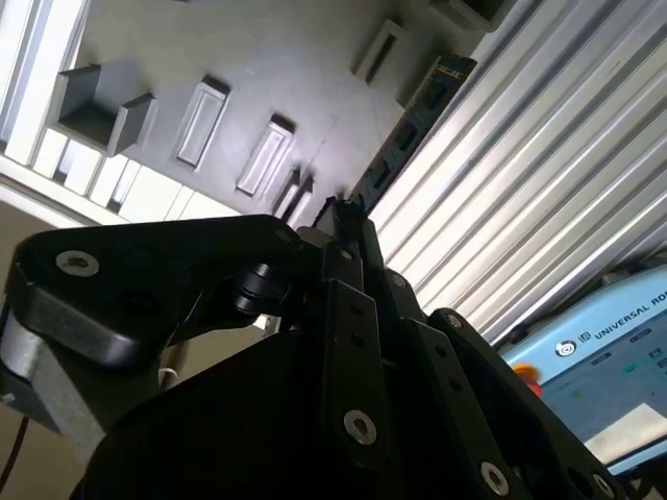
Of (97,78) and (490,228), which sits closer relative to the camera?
(97,78)

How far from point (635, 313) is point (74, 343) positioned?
0.39 m

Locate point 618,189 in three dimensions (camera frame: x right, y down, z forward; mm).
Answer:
(216, -45, 308)

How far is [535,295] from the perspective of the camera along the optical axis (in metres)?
0.35

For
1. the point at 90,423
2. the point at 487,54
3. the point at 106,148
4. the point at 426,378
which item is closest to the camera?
the point at 90,423

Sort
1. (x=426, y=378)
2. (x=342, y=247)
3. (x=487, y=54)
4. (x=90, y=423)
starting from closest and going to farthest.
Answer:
1. (x=90, y=423)
2. (x=426, y=378)
3. (x=342, y=247)
4. (x=487, y=54)

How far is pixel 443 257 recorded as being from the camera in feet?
1.10

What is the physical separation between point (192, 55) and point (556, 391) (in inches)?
15.76

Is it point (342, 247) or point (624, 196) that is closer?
point (342, 247)

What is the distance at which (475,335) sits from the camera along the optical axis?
0.11m

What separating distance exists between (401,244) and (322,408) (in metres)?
0.27

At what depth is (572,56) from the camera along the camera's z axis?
262mm

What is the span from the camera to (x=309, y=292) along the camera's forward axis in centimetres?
11.0

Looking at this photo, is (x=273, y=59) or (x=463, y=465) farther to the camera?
(x=273, y=59)

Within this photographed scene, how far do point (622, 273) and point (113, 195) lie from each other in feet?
1.32

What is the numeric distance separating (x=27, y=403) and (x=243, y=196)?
0.738 ft

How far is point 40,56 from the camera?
0.25 metres

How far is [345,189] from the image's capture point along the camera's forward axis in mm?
293

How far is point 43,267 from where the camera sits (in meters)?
0.07

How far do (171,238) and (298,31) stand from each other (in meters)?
0.20

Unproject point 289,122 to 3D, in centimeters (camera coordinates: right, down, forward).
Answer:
(-2.8, -8.3, 27.0)

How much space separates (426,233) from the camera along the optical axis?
12.72 inches

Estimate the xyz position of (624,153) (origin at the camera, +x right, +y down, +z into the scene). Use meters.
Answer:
(0.211, -0.069, 0.294)
